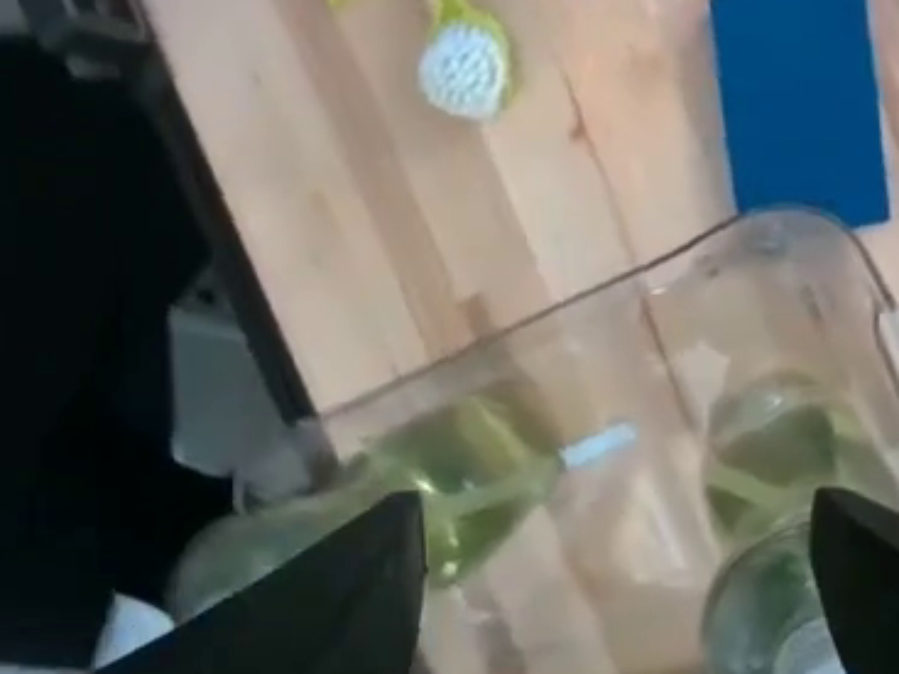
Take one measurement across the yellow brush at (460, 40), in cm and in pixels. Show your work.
Actual size ~ 3.3 cm
Opposite edges: (429, 40), (508, 40)
Size in pixels = 508 - 429 = 79 px
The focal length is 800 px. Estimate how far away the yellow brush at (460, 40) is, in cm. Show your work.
Distance from the camera = focal length * actual size / size in pixels = 800 * 3.3 / 79 = 33.4 cm
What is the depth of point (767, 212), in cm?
35.3
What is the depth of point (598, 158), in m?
0.368
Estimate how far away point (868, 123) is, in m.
0.330
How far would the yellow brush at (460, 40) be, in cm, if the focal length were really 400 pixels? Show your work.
Distance from the camera = focal length * actual size / size in pixels = 400 * 3.3 / 79 = 16.7 cm
